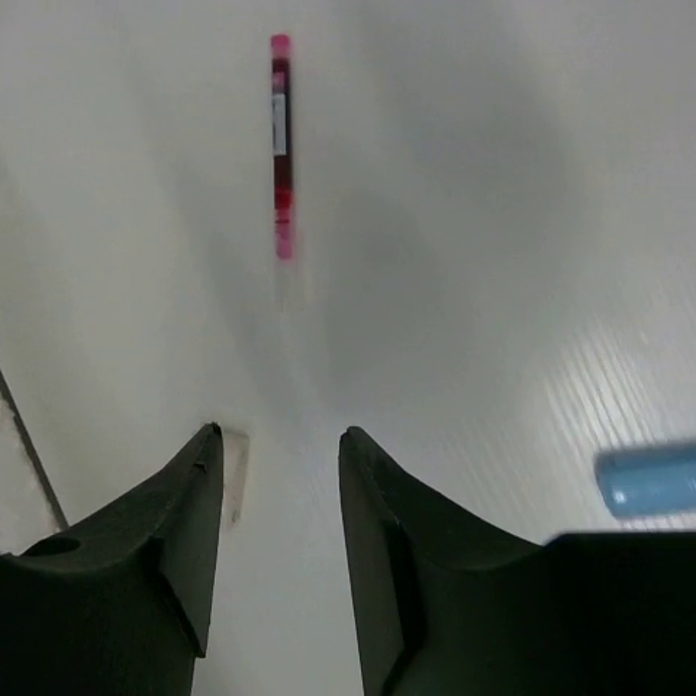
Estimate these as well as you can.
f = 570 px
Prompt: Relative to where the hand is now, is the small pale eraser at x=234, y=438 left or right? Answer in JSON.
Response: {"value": "left"}

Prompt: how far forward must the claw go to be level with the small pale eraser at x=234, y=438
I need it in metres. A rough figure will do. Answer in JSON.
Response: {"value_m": 0.10}

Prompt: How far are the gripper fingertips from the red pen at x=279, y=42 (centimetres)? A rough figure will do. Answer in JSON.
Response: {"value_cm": 23}

